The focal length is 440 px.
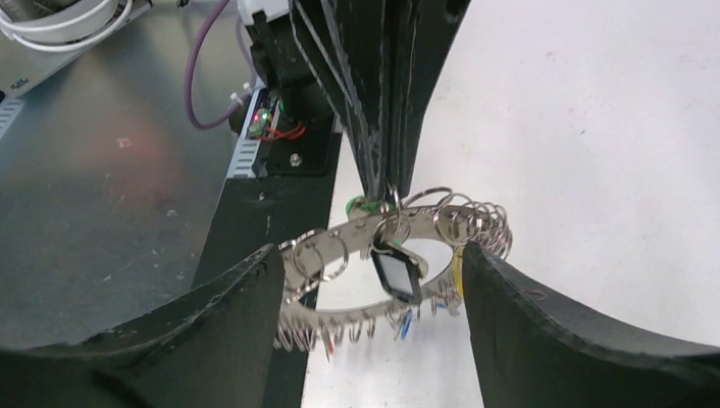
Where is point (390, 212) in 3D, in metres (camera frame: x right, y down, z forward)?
(0.012, 0.003, 0.169)

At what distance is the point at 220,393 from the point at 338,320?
144mm

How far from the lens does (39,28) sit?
60.3 cm

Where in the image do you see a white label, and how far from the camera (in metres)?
(395, 273), 0.176 metres

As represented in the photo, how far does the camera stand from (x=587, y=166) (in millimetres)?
450

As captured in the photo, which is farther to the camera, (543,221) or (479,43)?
(479,43)

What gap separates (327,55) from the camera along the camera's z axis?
0.493ft

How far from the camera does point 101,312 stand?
434 mm

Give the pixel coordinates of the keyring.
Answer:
(351, 243)

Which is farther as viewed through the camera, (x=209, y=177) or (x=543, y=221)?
(x=209, y=177)

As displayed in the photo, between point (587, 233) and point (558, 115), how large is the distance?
0.152 metres

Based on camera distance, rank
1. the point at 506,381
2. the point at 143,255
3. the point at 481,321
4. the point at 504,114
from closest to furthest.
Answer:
the point at 506,381 → the point at 481,321 → the point at 143,255 → the point at 504,114

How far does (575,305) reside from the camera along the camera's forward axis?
0.302 ft

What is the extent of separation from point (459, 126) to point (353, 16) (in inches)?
15.88

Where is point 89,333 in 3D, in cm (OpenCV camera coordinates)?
(-25.6, 12.2, 42.4)

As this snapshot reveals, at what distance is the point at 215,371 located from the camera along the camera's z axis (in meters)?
0.088

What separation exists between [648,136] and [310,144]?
1.217ft

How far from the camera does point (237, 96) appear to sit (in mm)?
573

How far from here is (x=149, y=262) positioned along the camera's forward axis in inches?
17.96
